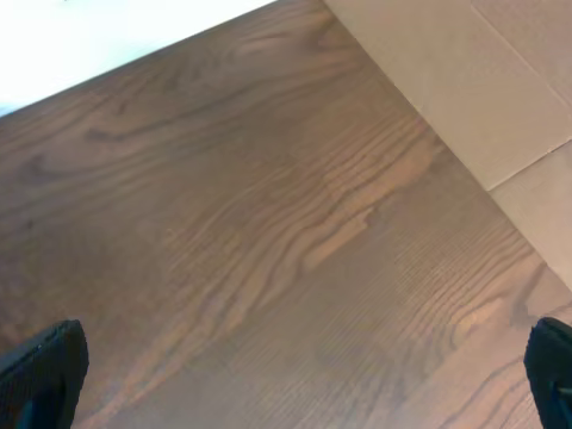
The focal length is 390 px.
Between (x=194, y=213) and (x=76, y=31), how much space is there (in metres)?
0.234

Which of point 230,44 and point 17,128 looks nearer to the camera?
point 17,128

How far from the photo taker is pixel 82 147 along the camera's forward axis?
472mm

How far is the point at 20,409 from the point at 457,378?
1.519 ft

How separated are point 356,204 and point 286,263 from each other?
119 millimetres

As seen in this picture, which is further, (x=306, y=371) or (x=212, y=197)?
(x=212, y=197)

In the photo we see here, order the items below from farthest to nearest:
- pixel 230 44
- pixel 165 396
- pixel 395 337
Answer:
pixel 230 44, pixel 395 337, pixel 165 396

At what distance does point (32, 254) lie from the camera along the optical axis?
0.428m

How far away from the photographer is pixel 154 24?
485mm

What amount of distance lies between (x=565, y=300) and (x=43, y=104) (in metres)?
0.704

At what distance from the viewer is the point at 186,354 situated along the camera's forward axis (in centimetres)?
41.3

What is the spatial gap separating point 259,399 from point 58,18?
17.50 inches

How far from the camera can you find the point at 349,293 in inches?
17.83

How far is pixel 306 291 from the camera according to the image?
44.8 cm

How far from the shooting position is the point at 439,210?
1.643 feet

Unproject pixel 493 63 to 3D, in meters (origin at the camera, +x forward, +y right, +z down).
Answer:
(0.579, 0.326, -0.237)

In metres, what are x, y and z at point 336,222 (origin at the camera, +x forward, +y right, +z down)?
(0.479, 0.064, 0.010)

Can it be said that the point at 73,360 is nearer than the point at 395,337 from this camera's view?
Yes

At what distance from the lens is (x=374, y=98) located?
54.5cm

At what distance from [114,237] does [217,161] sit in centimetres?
14.6

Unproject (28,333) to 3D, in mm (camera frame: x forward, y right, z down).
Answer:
(404, -257, 119)

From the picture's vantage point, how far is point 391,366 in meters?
0.432

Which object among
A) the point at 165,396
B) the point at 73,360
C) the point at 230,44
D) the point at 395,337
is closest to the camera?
the point at 73,360
